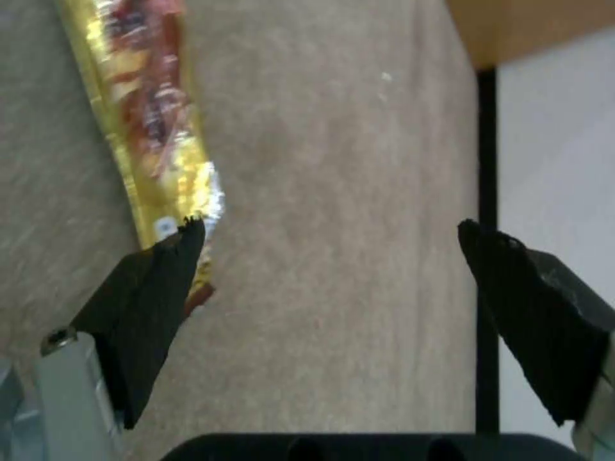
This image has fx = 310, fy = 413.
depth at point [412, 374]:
464 millimeters
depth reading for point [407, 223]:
465 millimeters
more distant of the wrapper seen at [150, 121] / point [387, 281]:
point [387, 281]
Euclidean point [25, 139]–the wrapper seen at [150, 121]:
56 millimeters
